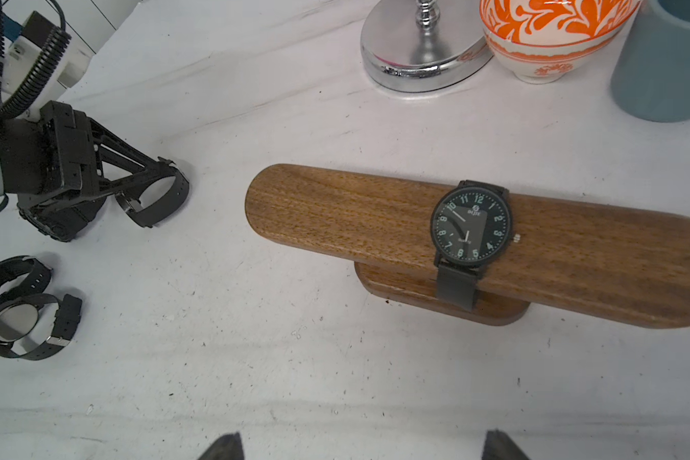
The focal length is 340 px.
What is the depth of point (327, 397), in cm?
26.5
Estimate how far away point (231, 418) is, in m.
0.277
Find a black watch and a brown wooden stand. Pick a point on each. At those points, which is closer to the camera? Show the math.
Black watch: at (470, 218), depth ≈ 19.9 cm
Brown wooden stand: at (640, 267), depth ≈ 17.1 cm
Depths: 17.1 < 19.9
Closer: brown wooden stand
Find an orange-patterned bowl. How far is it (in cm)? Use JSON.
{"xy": [558, 4], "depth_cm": 32.9}
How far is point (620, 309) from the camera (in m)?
0.167
